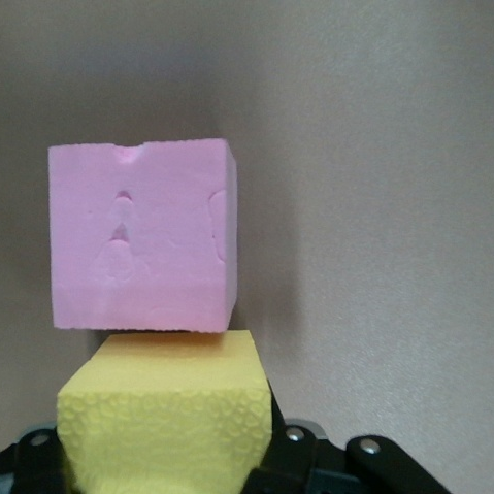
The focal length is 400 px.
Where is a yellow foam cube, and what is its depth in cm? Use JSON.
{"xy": [164, 415], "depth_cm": 11.0}
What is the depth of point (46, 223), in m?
0.197
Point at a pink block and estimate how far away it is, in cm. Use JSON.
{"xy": [143, 216], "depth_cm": 12.6}
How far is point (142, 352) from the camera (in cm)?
14.3
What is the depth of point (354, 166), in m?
0.173
